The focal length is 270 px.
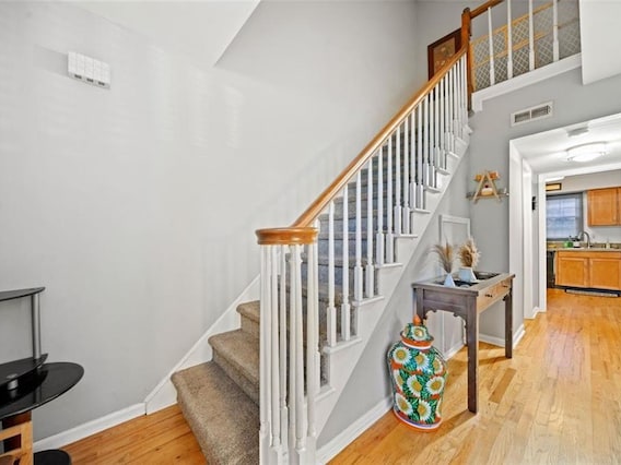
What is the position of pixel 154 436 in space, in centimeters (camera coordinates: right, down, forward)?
(-91, 118, 154)

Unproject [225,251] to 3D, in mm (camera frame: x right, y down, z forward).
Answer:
(-667, 149, 2105)

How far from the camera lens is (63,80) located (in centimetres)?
145

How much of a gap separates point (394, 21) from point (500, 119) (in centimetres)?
225

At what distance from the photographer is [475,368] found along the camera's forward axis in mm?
1838

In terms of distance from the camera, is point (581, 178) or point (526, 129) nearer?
point (526, 129)

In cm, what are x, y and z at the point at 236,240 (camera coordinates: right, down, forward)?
(-60, 7, 217)

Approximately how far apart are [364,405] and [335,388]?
0.43 meters

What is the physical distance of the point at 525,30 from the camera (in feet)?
10.8

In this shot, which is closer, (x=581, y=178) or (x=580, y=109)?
(x=580, y=109)

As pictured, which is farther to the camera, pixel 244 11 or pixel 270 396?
pixel 244 11

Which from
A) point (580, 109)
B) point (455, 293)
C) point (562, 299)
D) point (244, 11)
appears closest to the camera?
point (244, 11)

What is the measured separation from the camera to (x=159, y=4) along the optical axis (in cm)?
152

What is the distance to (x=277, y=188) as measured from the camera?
2.47 metres

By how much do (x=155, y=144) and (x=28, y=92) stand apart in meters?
0.63

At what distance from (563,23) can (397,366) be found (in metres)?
3.82

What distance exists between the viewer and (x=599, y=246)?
568 cm

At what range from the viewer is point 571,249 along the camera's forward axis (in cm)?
572

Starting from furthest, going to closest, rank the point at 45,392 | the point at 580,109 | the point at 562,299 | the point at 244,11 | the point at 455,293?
the point at 562,299 > the point at 580,109 > the point at 455,293 > the point at 244,11 > the point at 45,392

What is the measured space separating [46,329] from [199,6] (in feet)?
6.53

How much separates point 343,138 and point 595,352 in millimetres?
3292

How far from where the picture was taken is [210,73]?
2013mm

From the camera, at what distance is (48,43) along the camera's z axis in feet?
4.63
